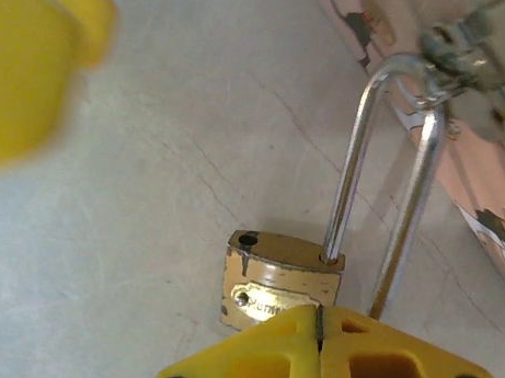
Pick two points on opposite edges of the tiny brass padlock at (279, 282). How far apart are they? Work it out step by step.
True span ~ 2.9 cm
Edges: (225, 277), (337, 288)
Span in the image = sqrt((337 - 225)**2 + (288 - 277)**2) = 113 px
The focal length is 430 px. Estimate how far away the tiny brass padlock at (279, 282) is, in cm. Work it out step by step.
Distance from the camera = focal length * true span / span in the image = 430 * 2.9 / 113 = 11.0 cm
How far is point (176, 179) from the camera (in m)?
0.12
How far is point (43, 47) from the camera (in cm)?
3.9
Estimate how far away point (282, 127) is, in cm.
12.6
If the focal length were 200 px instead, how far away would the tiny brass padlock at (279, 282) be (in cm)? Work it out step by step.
Distance from the camera = focal length * true span / span in the image = 200 * 2.9 / 113 = 5.1 cm
